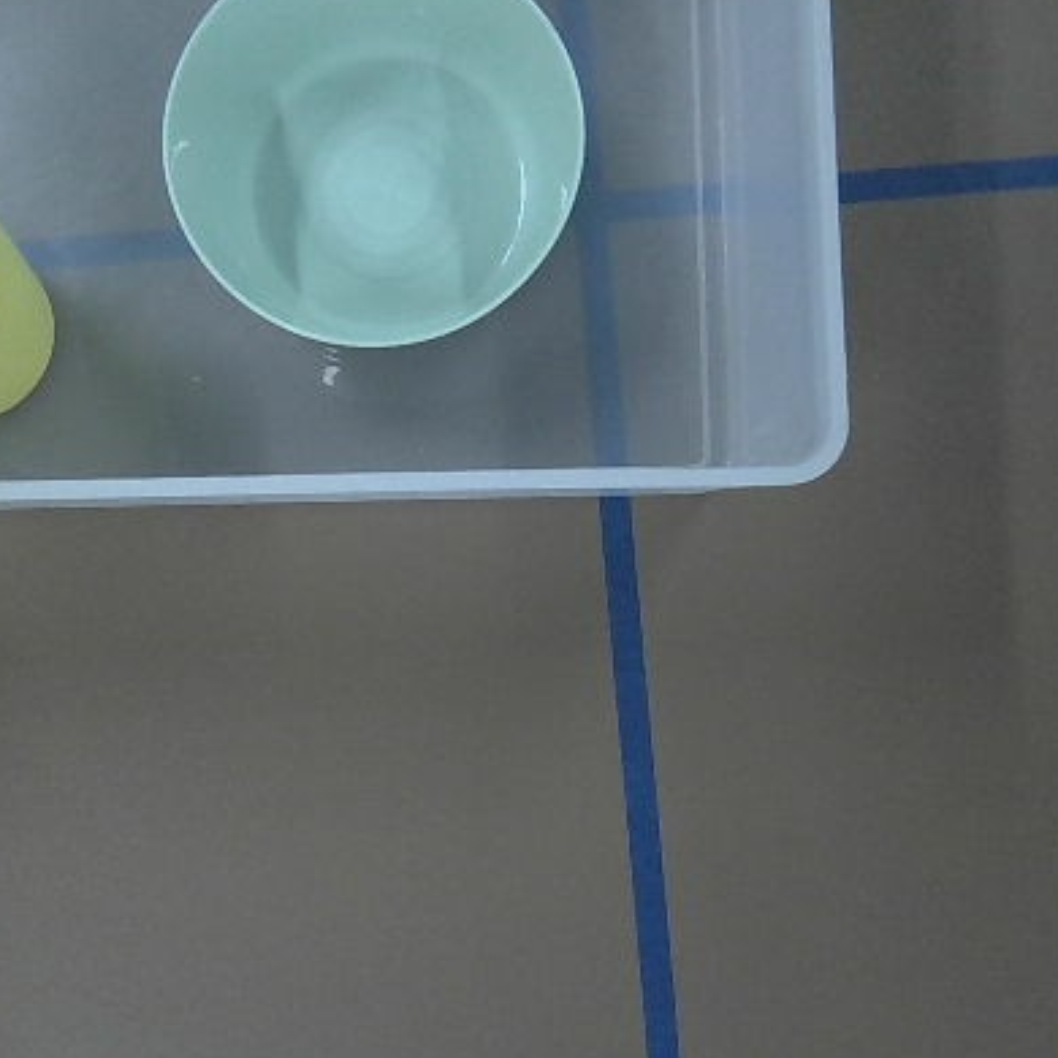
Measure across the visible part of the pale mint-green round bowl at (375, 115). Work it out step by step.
Real size: about 12.0 cm
Edge pixels: (187, 46), (561, 233)
Apparent size = sqrt((561 - 187)^2 + (233 - 46)^2) = 418 px
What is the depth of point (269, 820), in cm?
39.6
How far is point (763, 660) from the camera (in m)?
0.397
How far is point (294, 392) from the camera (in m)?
0.402
